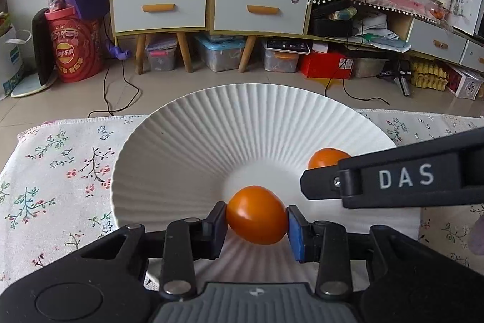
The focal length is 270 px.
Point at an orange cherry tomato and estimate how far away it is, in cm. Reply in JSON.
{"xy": [257, 216], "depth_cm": 13.2}
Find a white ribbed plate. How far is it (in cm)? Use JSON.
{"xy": [211, 143], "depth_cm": 21.0}
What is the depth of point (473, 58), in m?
1.121
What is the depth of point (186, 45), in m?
0.967
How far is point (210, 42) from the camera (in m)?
1.008
